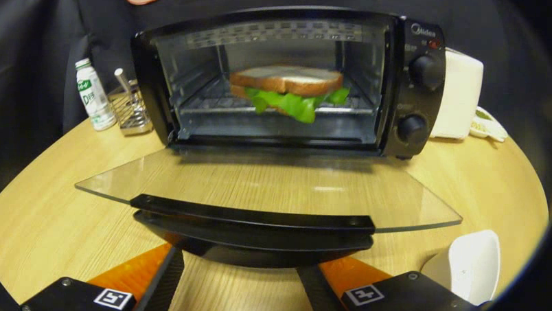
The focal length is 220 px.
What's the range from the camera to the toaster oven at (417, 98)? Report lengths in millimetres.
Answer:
187 mm
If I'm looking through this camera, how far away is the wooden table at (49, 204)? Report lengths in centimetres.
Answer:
21.0 cm
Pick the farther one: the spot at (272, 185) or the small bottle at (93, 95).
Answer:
the small bottle at (93, 95)
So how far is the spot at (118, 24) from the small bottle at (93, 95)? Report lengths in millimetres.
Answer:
497 mm
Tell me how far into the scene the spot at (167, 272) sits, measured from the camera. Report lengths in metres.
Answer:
0.097 m
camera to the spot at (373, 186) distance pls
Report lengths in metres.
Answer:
0.229 m
